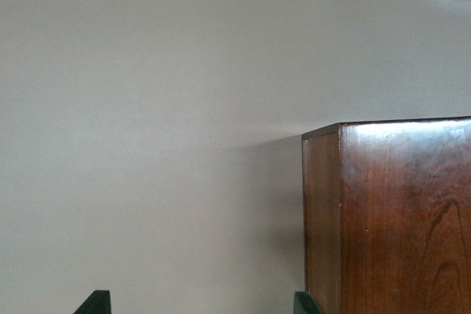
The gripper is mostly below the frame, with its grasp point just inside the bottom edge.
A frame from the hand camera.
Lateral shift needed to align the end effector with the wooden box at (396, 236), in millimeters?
256 to the right
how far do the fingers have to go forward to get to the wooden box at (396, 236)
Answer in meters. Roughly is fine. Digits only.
0.27
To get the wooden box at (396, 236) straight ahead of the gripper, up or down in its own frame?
down
